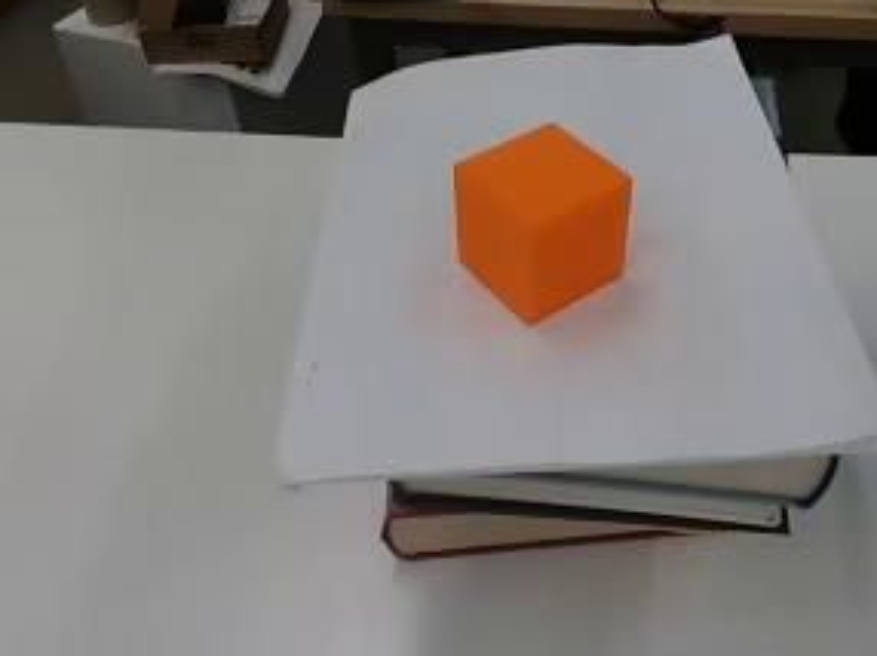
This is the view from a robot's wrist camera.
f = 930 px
- What depth would a depth sensor at the camera report for the orange cube? Round it.
- 13 inches
- Does the orange cube surpass 1 inch in width?
- yes
